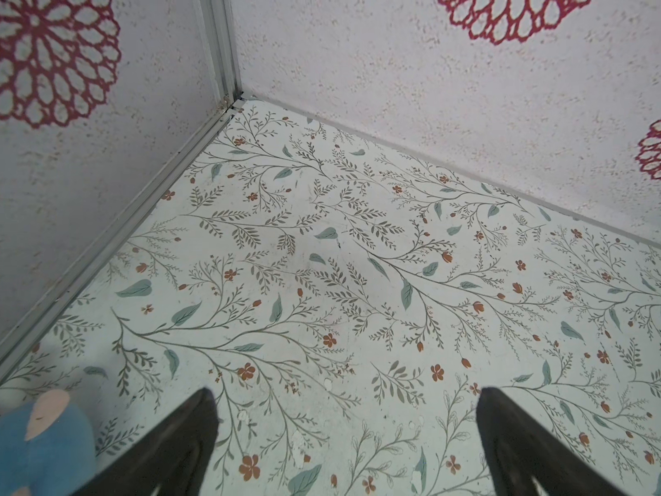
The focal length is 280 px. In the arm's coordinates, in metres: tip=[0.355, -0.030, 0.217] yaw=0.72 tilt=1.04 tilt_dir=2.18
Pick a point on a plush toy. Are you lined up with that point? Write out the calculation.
Plush toy: at (34, 438)
Going straight down, the gripper lands at: (319, 422)
Gap right in the picture ≈ -0.201 m
Gap up in the picture ≈ -0.010 m
Picture right, in the arm's axes = (cos(yaw), sin(yaw)) = (cos(0.72), sin(0.72)) = (0.752, 0.659)
Picture up, in the arm's axes = (-sin(yaw), cos(yaw)) = (-0.659, 0.752)
Move = gap right · picture right + gap up · picture up = -0.201 · (0.752, 0.659) + (-0.010) · (-0.659, 0.752) = (-0.145, -0.140) m
New position = tip + move = (0.355, -0.030) + (-0.145, -0.140) = (0.210, -0.170) m
Length of the move = √((-0.145)² + (-0.140)²) = 0.202 m
Lined up (within 0.02 m)? 0.202 ≥ 0.02, so no
